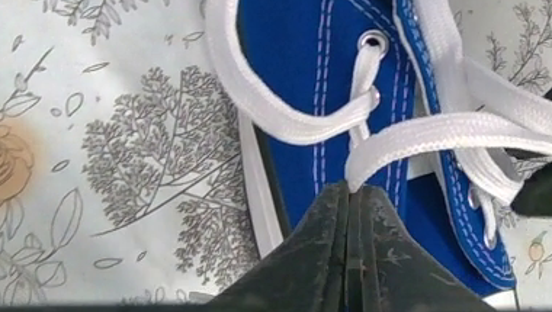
what depth is the point at [275, 306] at
Tell me briefly.
Roughly 78 mm.
Say the depth of the point at [6, 70]. Tell me briefly.
227 mm, roughly.
the point at [167, 196] vs the point at [266, 301], which is further away
Tell me briefly.
The point at [167, 196].
Is the point at [413, 299] nearer to the camera than the point at [182, 45], or the other way round? Tell me briefly.
The point at [413, 299], I think.
In the actual world, the point at [413, 299] is how far from the point at [167, 196]? Tell me briefly.
About 167 mm.
